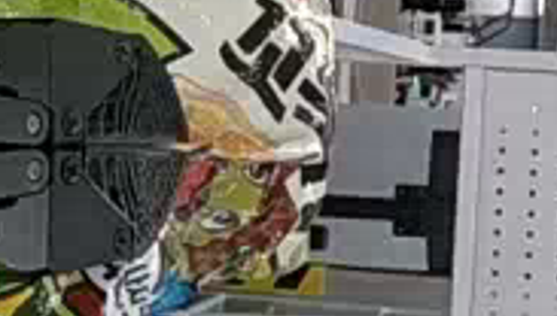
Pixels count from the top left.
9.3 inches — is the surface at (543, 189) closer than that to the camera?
No.
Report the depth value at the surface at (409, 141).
2160 millimetres.
